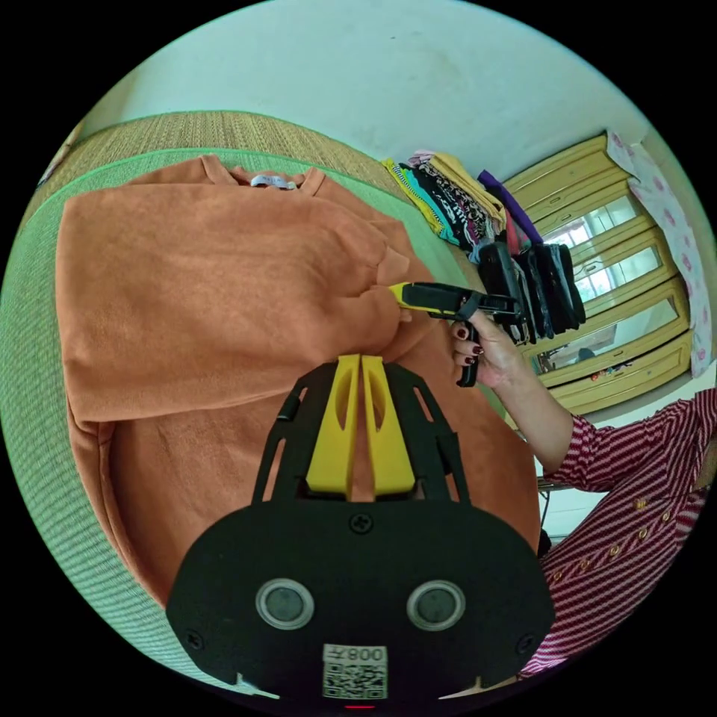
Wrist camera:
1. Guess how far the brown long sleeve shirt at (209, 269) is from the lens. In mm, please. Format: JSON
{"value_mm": 127}
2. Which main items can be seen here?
Orange-brown sweatshirt, woven mat, grippers, piles of clothes, wooden cabinet, person's arm
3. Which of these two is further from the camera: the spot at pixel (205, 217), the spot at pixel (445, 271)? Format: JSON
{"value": "spot at pixel (445, 271)"}
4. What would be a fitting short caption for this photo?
Folding a sweatshirt with hand-held grippers
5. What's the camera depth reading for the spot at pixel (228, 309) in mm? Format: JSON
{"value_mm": 130}
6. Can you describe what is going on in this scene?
A person is using hand-held grippers with yellow tips to handle a garment laid out on a woven mat. Stacks of clothes sit nearby, with wooden furniture beyond them. The view is circular, as if through a fisheye lens.
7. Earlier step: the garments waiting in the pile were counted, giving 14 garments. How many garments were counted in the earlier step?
14 garments
